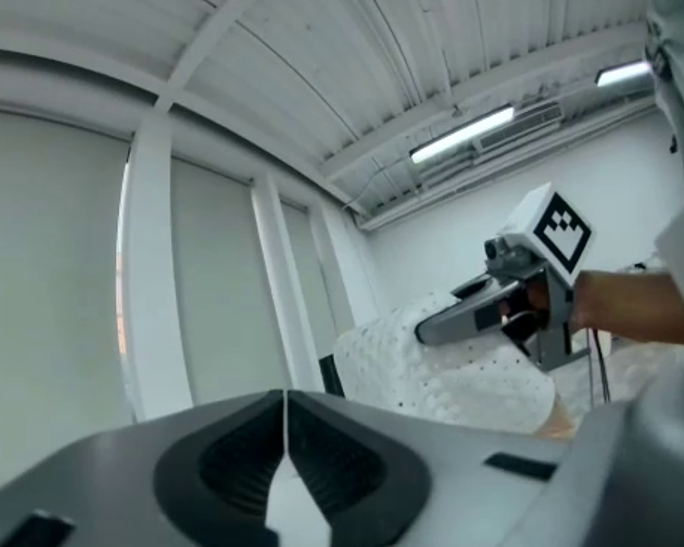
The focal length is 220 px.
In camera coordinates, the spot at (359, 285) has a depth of 289 centimeters.
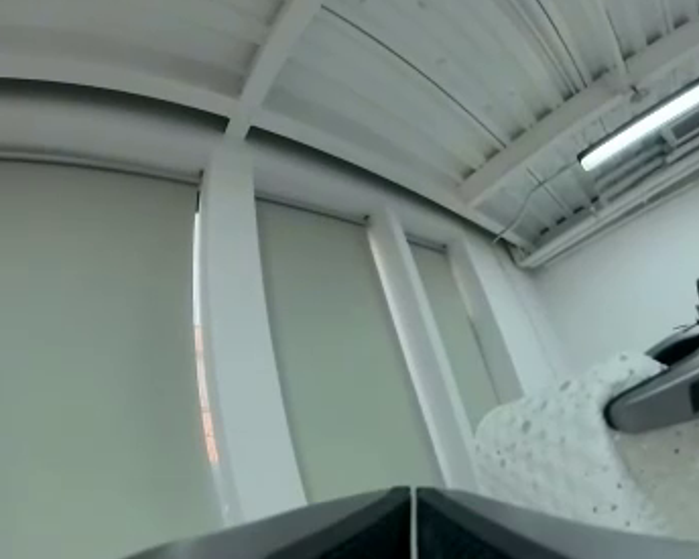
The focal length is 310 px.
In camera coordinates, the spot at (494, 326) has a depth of 228 centimeters.
